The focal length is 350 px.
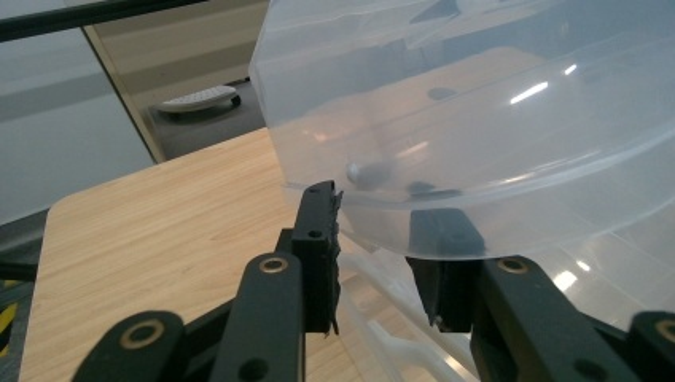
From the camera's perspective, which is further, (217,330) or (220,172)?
(220,172)

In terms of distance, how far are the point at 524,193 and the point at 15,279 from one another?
1433 mm

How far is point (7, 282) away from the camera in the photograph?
3.573 ft

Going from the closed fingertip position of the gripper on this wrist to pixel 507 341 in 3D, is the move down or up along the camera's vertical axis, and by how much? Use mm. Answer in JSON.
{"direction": "down", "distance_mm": 19}

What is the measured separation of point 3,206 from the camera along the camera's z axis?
3.912ft

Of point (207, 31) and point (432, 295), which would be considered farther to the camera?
point (207, 31)

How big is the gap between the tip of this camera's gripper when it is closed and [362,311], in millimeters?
184

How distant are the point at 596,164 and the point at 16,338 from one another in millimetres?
1346

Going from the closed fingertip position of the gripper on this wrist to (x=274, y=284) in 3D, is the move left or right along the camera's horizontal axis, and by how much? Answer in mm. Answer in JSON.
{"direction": "left", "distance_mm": 22}

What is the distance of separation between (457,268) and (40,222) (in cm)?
164.0

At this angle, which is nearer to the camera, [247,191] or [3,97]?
[247,191]

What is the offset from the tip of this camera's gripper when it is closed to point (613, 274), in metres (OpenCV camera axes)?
(0.211, 0.060, 0.160)

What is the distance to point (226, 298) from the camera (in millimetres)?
294

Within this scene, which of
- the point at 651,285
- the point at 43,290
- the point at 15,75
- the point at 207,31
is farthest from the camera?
the point at 207,31

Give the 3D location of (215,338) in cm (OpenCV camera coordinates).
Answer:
(-2.4, 2.9, 6.7)

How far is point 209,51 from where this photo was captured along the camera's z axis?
130.3cm

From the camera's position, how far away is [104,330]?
0.925ft

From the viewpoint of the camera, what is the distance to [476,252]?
76 mm

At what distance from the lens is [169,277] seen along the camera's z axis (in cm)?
31.6

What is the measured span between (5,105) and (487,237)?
1.465 m

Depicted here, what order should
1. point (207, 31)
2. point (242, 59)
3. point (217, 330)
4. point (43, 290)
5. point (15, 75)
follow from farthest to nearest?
point (242, 59), point (207, 31), point (15, 75), point (43, 290), point (217, 330)

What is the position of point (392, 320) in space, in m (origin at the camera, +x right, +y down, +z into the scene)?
(0.041, 0.100, 0.265)

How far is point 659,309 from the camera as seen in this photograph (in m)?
0.250

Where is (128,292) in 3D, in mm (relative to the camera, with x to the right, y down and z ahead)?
(-189, 91, 308)

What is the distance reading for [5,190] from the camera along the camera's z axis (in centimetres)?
117.1

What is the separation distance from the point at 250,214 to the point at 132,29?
112.8cm

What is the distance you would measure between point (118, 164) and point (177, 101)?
608mm
